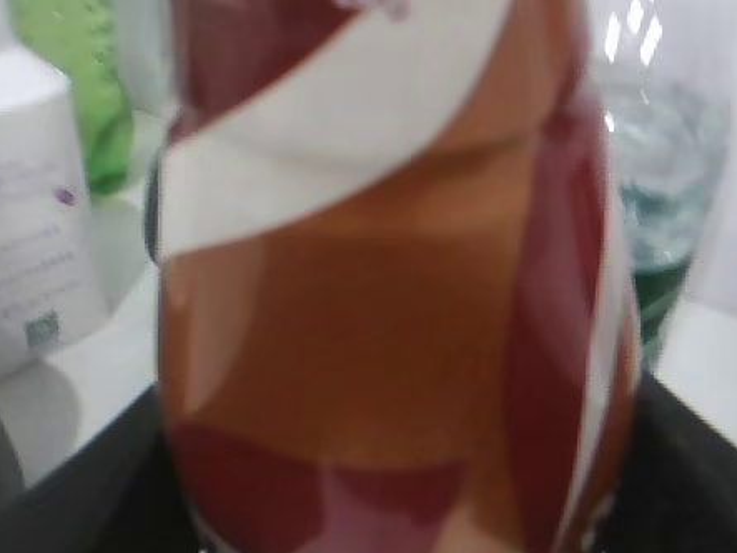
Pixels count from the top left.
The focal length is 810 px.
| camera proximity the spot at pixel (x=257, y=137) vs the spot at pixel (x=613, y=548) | the spot at pixel (x=257, y=137) |
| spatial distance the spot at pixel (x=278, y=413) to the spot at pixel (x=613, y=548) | 6.1 cm |
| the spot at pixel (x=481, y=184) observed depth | 6.3 cm |
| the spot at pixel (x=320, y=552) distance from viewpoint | 7.8 cm |
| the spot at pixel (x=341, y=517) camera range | 7.5 cm |
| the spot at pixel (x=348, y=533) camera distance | 7.6 cm |
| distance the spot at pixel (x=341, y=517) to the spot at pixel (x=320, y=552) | 0.6 cm |
